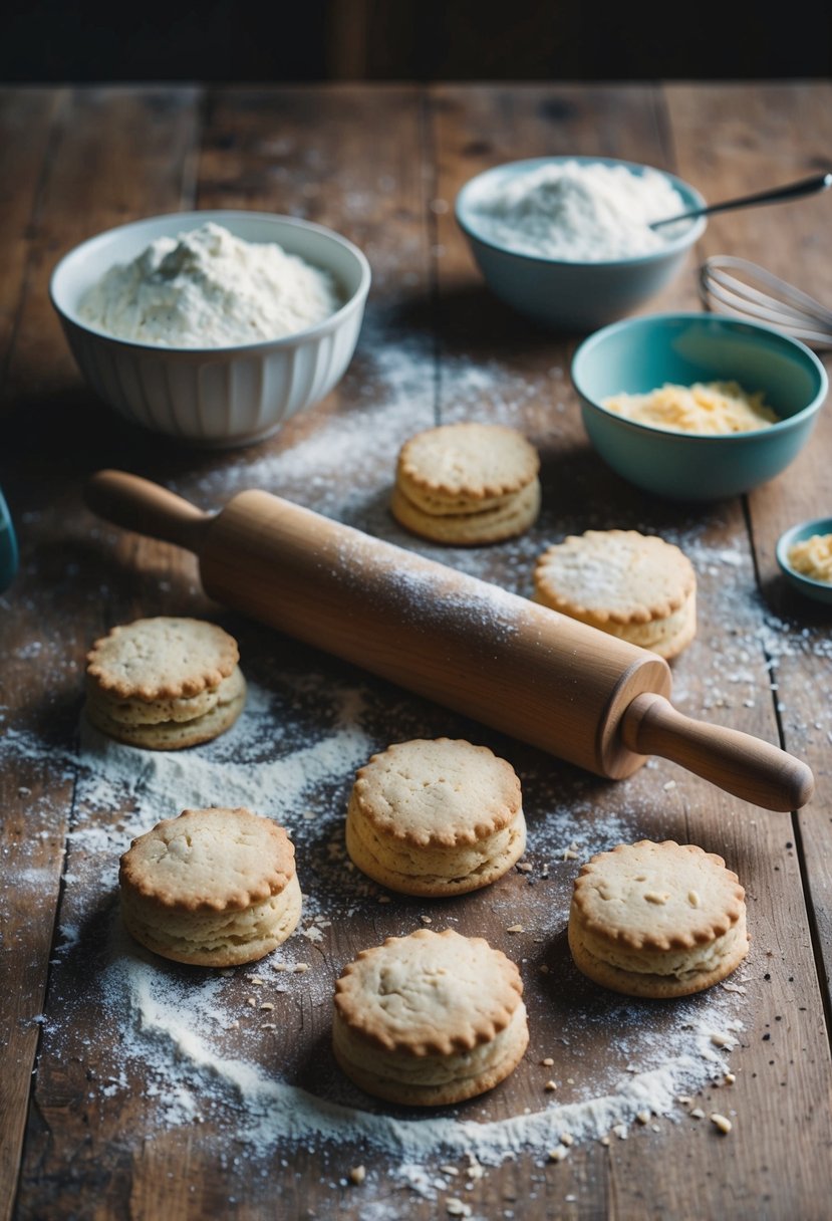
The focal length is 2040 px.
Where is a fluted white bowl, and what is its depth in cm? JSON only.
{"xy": [216, 372], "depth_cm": 100.3}
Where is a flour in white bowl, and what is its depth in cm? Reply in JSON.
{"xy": [210, 292], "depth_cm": 101.7}
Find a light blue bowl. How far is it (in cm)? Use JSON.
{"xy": [686, 365], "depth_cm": 107.5}
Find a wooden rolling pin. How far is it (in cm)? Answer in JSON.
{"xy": [448, 637], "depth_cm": 89.3}
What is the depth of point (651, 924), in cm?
79.0
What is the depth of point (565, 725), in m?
0.869
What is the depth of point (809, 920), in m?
0.823
